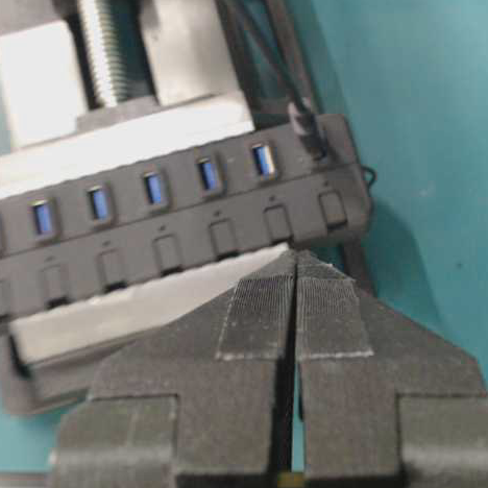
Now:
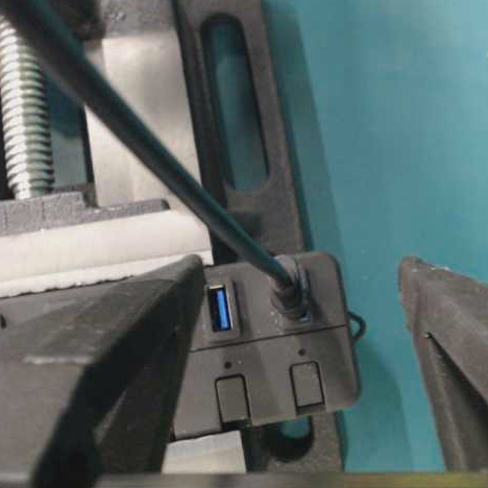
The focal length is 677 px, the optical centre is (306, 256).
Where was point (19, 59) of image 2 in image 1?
[97, 13]
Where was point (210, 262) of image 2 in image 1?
[251, 129]
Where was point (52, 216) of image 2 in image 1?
[132, 115]
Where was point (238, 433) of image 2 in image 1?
[285, 244]
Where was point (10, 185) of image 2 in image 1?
[98, 99]
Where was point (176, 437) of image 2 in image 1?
[240, 253]
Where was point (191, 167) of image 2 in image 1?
[229, 74]
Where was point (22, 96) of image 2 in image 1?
[102, 37]
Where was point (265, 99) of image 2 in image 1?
[282, 28]
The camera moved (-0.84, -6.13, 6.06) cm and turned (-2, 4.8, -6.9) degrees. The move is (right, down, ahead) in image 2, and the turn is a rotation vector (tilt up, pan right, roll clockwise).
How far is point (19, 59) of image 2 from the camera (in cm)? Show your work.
Match in image 1: (97, 13)
Lens distortion: small
With the camera's turn undone = (97, 13) rotated by (2, -4.8, 6.9) degrees = (64, -49)
Shift in y = -49 - 59 = -108 px
Pixels from centre = -49 - 256 = -305 px
Depth = (focal length * move down - pixels from centre * move ahead) / shift = (677 * (-6.13) - (-305) * 6.06) / (-108) = (-4150.01 - (-1848.3)) / (-108) = -2301.71 / (-108) = 21.3 cm
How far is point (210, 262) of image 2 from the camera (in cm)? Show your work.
Match in image 1: (251, 129)
Lens distortion: small
With the camera's turn undone = (251, 129) rotated by (2, -4.8, 6.9) degrees = (210, 94)
Shift in y = 94 - 262 = -168 px
Pixels from centre = 94 - 256 = -162 px
Depth = (focal length * move down - pixels from centre * move ahead) / shift = (677 * (-6.13) - (-162) * 6.06) / (-168) = (-4150.01 - (-981.72)) / (-168) = -3168.29 / (-168) = 18.9 cm
